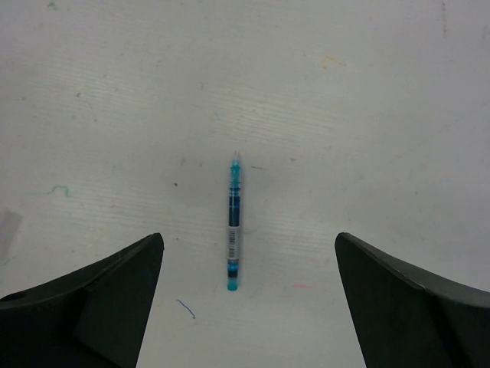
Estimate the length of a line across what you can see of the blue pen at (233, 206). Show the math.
Physical size ≈ 12.2 cm
Endpoints: (232, 290), (235, 152)
Size in the image = √((235 − 232)² + (290 − 152)²) = 138 px
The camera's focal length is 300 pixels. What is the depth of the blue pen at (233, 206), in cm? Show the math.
Distance from the camera = focal length × physical size / size in the image = 300 × 12.2 / 138 = 26.5 cm
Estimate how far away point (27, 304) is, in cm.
6.1
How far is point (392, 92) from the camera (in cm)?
25.7
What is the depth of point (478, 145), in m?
0.268
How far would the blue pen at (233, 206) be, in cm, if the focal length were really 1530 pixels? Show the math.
Distance from the camera = focal length × physical size / size in the image = 1530 × 12.2 / 138 = 135.3 cm
